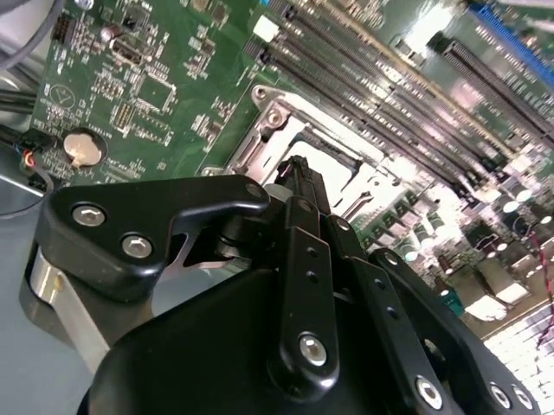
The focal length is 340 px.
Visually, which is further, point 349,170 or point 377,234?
point 377,234

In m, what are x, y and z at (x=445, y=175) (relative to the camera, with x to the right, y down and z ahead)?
(0.098, -0.017, 0.198)

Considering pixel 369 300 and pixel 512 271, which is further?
pixel 512 271

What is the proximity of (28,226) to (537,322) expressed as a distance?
12.14 inches

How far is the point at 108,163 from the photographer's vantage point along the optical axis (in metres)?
0.200

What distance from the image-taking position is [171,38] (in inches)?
6.36

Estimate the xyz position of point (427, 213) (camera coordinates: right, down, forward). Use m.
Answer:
(0.096, 0.005, 0.217)

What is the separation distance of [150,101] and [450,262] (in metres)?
0.221

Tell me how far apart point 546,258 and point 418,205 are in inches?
3.76

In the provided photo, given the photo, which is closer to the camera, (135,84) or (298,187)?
(298,187)

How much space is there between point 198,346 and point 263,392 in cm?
1.4

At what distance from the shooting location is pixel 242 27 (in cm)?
15.9

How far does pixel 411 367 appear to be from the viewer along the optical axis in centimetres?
7.0

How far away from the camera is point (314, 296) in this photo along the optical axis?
79 millimetres

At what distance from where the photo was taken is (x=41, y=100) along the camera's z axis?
180 mm

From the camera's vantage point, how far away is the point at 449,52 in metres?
0.154

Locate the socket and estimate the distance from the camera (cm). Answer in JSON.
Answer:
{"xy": [294, 138], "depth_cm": 18.4}

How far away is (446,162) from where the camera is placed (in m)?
0.193
